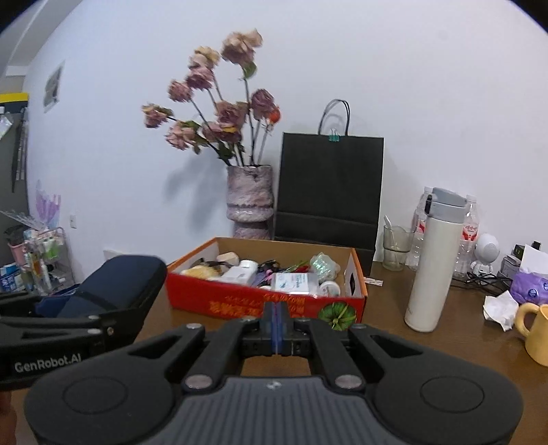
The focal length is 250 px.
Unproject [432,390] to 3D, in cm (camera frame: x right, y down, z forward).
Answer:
(3.8, 3.5, 4.6)

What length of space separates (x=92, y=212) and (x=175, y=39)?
0.95 m

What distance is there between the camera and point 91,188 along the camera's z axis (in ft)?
3.48

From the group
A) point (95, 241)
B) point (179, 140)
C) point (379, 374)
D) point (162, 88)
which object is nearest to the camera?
point (379, 374)

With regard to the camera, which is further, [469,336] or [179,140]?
[179,140]

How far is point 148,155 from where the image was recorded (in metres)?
0.87

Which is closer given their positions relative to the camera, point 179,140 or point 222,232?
point 179,140

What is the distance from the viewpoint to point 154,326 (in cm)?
36.4

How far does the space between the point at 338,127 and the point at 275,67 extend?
0.27 meters

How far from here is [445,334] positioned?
34.5 centimetres

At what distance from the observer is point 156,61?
73.7 cm

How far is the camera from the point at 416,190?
59.5 cm

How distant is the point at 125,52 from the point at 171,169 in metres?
0.71

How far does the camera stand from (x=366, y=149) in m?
0.51

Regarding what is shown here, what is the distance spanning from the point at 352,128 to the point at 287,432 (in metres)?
0.70

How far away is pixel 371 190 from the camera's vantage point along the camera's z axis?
53.0 centimetres

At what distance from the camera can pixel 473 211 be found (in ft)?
1.71

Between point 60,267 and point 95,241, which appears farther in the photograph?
point 60,267

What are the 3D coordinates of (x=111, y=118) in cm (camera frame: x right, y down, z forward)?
(-76.1, -60.1, 89.4)

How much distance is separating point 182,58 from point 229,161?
520 millimetres

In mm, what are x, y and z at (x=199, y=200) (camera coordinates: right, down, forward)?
(-259, -160, 841)

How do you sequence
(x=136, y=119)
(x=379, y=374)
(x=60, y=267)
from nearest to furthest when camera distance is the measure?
(x=379, y=374), (x=136, y=119), (x=60, y=267)

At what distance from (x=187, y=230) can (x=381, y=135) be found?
71.6cm
